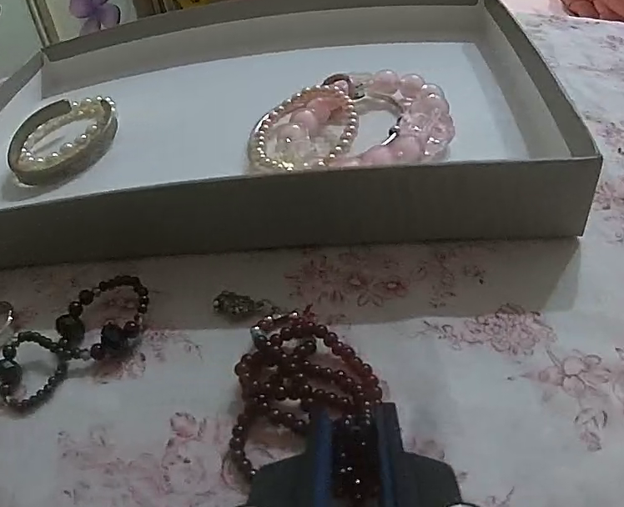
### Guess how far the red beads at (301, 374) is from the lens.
Approximately 0.140 m.

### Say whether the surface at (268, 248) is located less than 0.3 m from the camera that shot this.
Yes.

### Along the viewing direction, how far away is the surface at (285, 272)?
Approximately 0.174 m.

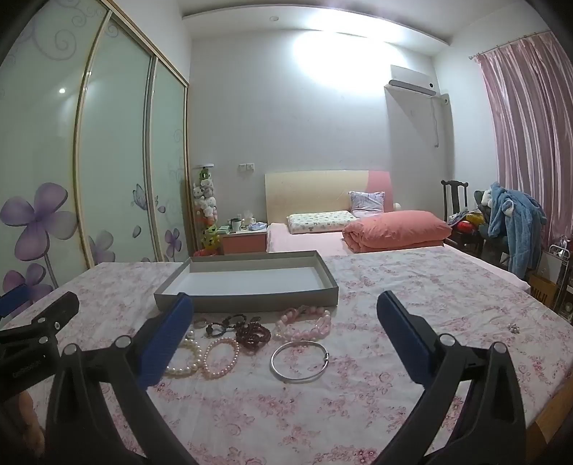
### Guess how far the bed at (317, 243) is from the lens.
Approximately 1.739 m.

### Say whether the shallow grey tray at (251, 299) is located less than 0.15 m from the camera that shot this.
No.

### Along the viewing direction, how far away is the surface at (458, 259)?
Approximately 0.481 m.

